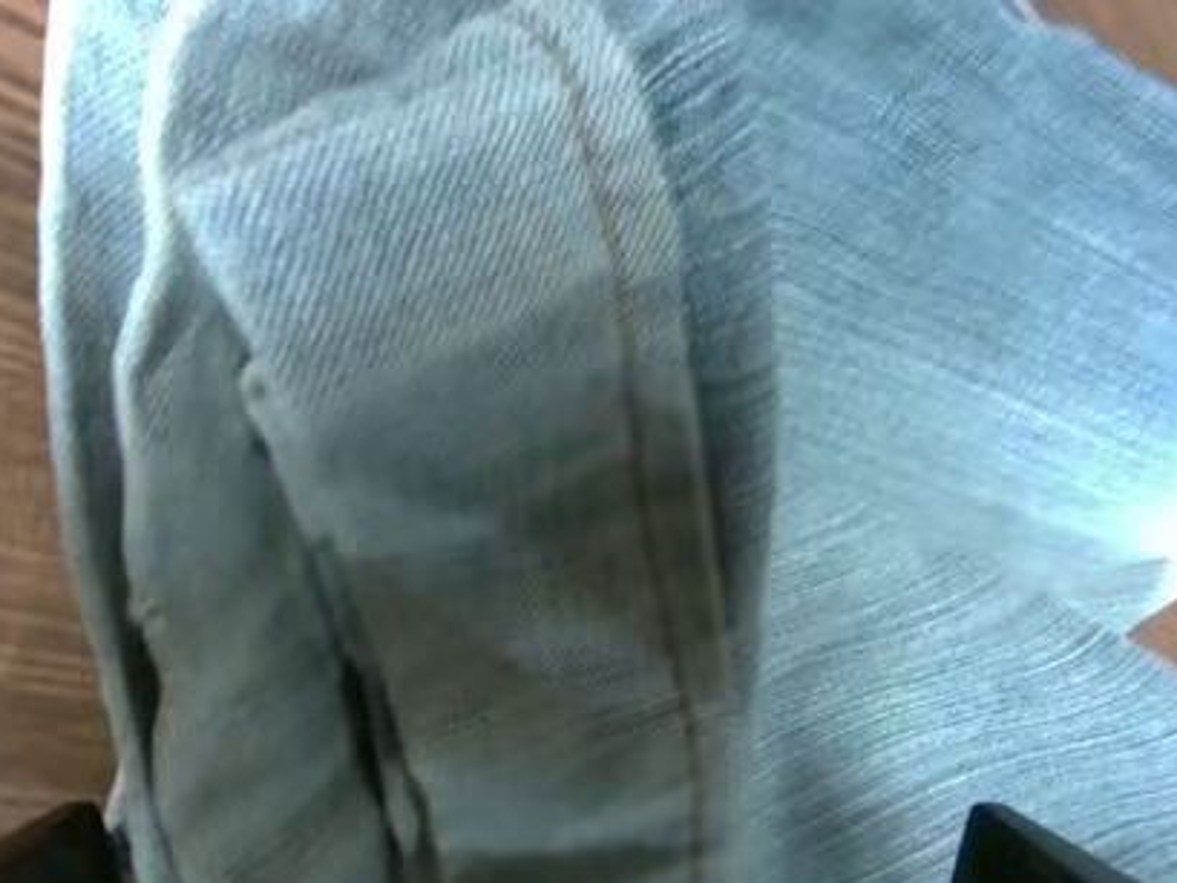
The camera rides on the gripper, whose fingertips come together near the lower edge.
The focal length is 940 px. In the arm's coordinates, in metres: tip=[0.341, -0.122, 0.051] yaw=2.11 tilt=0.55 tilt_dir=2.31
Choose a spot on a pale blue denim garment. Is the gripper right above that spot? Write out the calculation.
Pale blue denim garment: pixel (358, 651)
Going straight down, the gripper lands at: (386, 681)
Gap right in the picture ≈ -0.003 m
Gap up in the picture ≈ 0.004 m
Picture right, in the arm's axes = (cos(yaw), sin(yaw)) = (cos(2.11), sin(2.11)) = (-0.513, 0.858)
Picture up, in the arm's axes = (-sin(yaw), cos(yaw)) = (-0.858, -0.513)
Move = gap right * picture right + gap up * picture up = -0.003 * (-0.513, 0.858) + 0.004 * (-0.858, -0.513) = (-0.002, -0.005) m
Target = tip + move = (0.341, -0.122) + (-0.002, -0.005) = (0.339, -0.127) m
Distance to move = sqrt((-0.002)^2 + (-0.005)^2) = 0.005 m
Lined up (within 0.02 m)? 0.005 < 0.02, so yes
